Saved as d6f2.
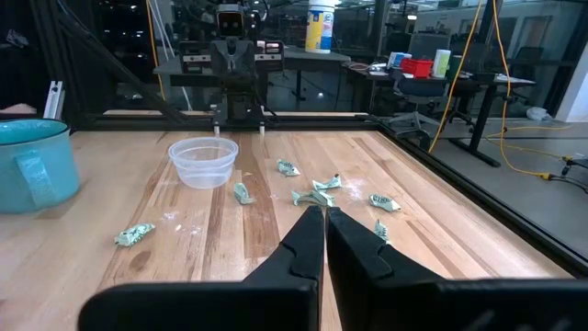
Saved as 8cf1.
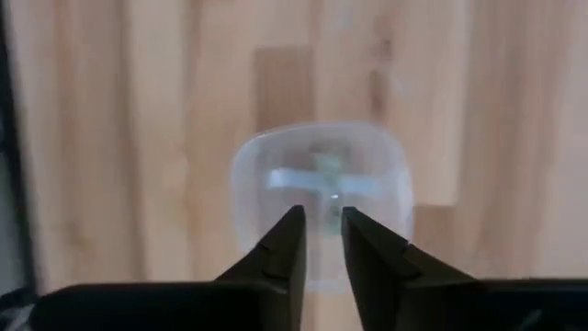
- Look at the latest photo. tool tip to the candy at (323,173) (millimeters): 96
